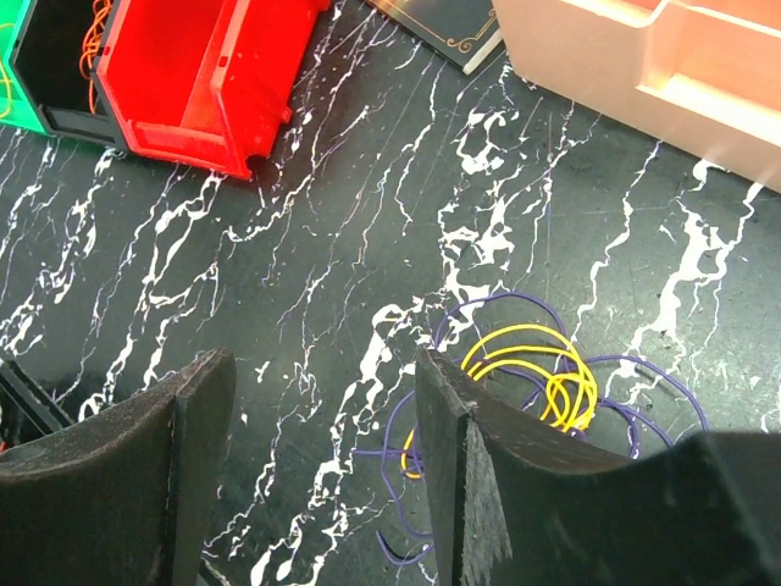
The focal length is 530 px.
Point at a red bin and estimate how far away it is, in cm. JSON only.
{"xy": [198, 64], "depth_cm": 43.6}
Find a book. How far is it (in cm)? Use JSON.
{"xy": [464, 45], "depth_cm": 32.9}
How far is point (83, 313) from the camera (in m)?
0.458
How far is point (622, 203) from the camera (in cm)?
28.2
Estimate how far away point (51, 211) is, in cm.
50.4
